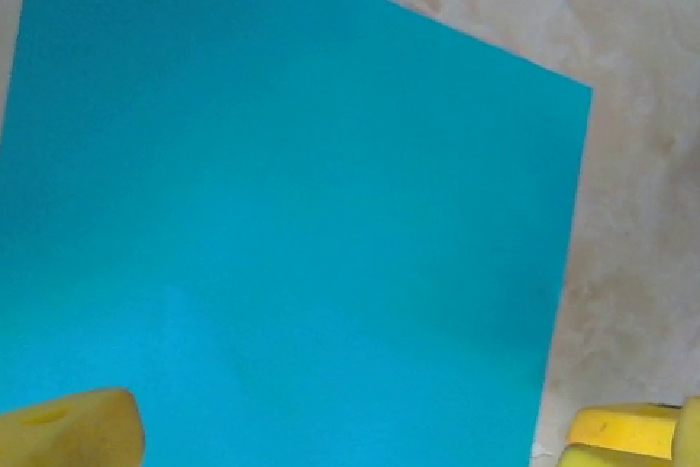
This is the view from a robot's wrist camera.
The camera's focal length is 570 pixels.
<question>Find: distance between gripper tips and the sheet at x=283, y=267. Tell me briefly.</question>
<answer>roughly 3 in</answer>
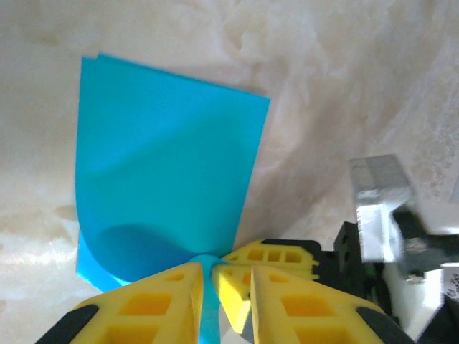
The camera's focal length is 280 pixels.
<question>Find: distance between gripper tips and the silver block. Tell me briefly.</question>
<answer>roughly 3 in</answer>
